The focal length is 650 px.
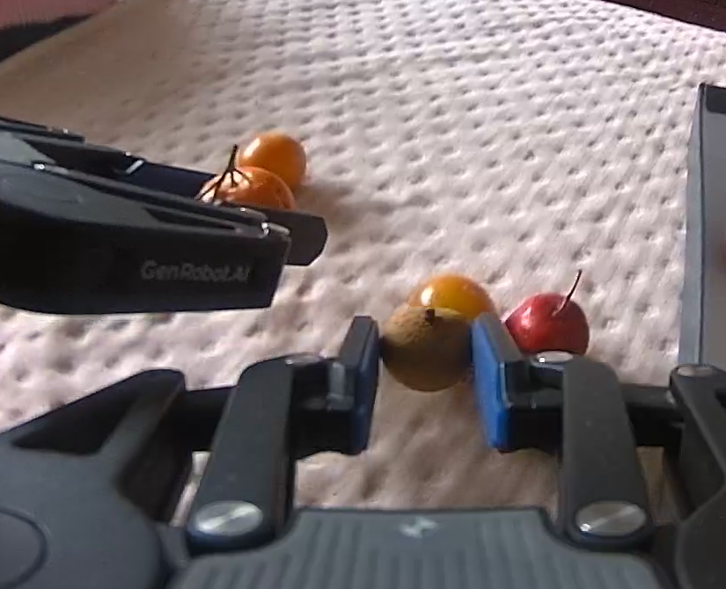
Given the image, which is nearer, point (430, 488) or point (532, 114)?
point (430, 488)

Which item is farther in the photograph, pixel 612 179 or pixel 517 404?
pixel 612 179

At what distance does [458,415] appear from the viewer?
0.734 ft

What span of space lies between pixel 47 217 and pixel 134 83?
1.141 feet

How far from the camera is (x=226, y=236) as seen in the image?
146 mm

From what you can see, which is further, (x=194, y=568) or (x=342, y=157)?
(x=342, y=157)

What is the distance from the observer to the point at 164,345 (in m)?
0.25

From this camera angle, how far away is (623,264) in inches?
10.61

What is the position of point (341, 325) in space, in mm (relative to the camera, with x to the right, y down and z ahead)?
(-8, 12, 257)

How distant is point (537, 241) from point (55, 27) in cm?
43.0

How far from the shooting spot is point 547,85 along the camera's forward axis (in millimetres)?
385

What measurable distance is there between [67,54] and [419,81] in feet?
0.95

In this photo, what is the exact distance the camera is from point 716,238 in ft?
0.88

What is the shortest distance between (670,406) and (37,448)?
0.278 ft

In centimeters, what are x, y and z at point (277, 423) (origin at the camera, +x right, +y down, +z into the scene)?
(-1.1, 1.6, 8.1)

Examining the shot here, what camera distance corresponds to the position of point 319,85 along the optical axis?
0.40 metres

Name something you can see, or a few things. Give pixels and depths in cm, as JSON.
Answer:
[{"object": "small brown fruit", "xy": [425, 358], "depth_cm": 14.3}, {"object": "red apple", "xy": [546, 322], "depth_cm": 21.4}, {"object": "yellow-orange fruit", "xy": [453, 295], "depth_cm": 15.1}]

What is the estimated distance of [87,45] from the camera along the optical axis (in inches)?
18.76
